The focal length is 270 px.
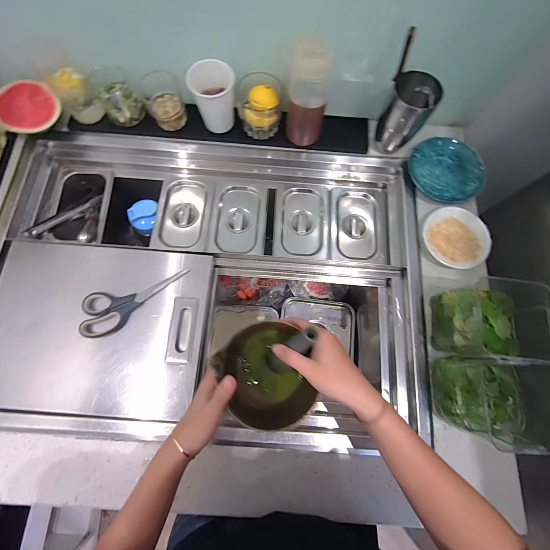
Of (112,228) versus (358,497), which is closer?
(358,497)

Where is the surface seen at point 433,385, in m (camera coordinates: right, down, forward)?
(0.252, 0.176, 0.424)

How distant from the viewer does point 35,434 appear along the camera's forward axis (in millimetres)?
395

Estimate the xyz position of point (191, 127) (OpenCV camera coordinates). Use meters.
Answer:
(-0.166, -0.294, 0.531)

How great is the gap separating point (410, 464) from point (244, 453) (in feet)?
0.77

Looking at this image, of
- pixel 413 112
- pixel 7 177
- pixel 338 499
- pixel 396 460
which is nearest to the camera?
pixel 396 460

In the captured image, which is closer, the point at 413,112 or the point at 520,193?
the point at 413,112

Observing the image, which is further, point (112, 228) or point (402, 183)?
point (112, 228)

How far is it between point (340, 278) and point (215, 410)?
321mm

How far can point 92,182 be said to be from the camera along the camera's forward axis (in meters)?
0.57

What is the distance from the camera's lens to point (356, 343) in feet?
2.04

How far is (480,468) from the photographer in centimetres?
39.7

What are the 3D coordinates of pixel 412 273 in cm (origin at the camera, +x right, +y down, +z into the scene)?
(24.4, -0.2, 47.1)

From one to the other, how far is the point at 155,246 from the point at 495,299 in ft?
1.89

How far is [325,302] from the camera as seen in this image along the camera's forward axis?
656 millimetres

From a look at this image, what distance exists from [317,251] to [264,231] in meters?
0.11

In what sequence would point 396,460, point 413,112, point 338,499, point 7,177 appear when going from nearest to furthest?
point 396,460 < point 338,499 < point 413,112 < point 7,177

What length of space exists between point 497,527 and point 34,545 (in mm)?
1182

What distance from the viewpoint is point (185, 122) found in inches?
20.55

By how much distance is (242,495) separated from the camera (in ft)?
1.25

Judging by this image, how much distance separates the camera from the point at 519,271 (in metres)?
0.53

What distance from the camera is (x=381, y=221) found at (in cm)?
53.3

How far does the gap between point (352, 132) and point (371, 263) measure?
10.76 inches
